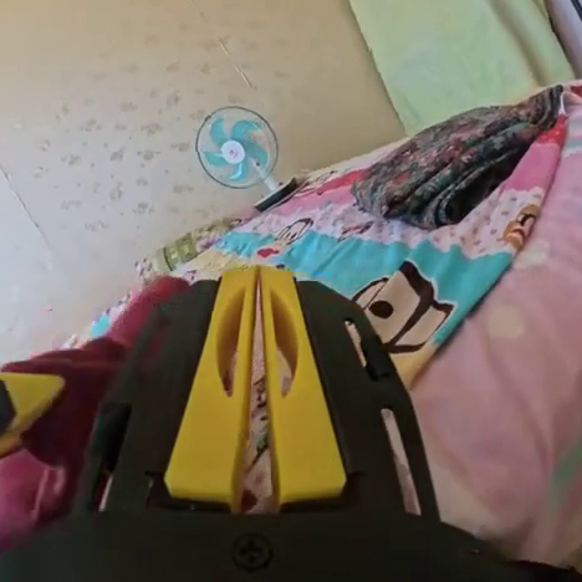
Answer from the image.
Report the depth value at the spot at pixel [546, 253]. 0.261 meters
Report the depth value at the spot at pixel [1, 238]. 1.431 meters
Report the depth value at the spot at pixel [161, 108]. 1.635 meters
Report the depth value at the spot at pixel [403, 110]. 2.078 meters
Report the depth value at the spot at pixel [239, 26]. 1.702 meters
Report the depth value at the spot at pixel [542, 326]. 0.213 meters
